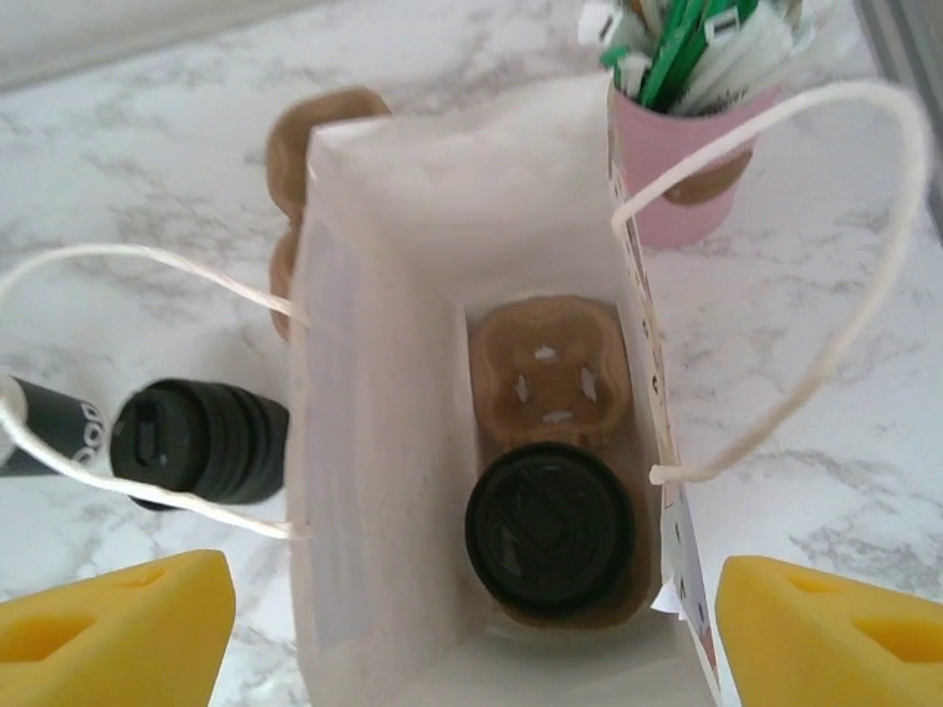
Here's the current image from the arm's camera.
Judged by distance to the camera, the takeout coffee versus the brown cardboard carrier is closer.
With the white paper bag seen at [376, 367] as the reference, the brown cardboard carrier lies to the right in the picture.
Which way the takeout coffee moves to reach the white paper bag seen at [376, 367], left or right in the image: left.
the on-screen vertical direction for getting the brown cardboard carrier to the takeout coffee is down
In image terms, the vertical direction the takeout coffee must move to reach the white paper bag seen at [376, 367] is up.
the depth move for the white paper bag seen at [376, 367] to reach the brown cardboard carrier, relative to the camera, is farther
